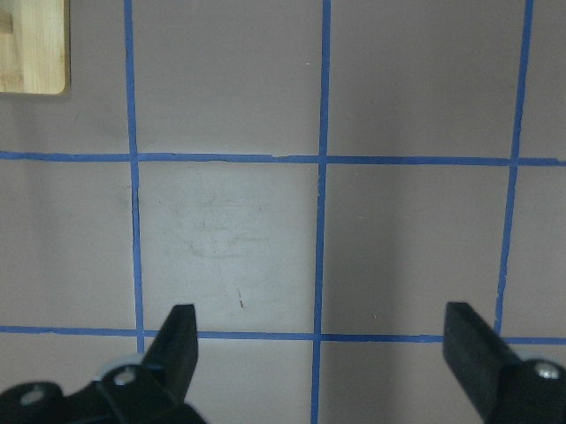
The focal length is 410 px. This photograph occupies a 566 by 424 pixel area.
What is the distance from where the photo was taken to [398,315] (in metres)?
0.53

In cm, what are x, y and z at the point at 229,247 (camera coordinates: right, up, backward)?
(-7.3, -4.7, -52.1)

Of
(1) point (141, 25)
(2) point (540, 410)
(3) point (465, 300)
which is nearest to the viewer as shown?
(2) point (540, 410)

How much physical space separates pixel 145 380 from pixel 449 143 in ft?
1.60

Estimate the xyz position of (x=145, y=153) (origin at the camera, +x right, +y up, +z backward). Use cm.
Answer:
(-17.6, 7.2, -50.8)

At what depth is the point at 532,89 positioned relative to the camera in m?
0.51

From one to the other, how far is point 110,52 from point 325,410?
0.53 meters

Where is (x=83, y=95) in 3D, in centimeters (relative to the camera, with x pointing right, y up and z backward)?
(-24.9, 14.2, -50.0)

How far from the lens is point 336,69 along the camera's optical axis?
496 millimetres

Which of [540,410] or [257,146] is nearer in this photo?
[540,410]

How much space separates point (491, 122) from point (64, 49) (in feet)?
1.72

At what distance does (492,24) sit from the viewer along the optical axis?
49.0 cm

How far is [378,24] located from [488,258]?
32.3 cm

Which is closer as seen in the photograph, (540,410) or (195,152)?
(540,410)

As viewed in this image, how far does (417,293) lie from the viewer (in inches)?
20.65

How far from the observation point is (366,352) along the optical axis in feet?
1.75

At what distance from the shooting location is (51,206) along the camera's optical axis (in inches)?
20.33

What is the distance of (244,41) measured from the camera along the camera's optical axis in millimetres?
493

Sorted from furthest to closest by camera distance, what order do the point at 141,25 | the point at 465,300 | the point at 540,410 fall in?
the point at 465,300, the point at 141,25, the point at 540,410

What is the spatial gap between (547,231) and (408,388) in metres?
0.27

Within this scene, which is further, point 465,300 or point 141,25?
point 465,300

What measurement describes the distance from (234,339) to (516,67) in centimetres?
49.0

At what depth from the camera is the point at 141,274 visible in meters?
0.52
